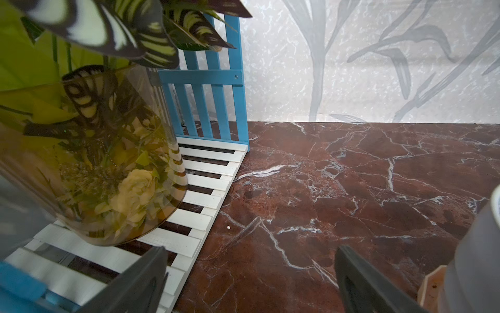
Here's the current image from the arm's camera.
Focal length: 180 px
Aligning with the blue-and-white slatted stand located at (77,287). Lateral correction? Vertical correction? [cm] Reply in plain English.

Shift it 16.8 cm to the left and 9.7 cm down.

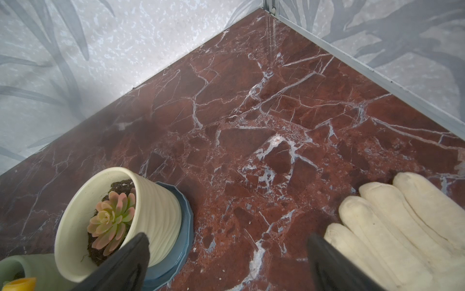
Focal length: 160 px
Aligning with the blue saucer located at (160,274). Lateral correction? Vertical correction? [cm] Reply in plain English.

Shift it 9.0 cm to the left and 15.3 cm down.

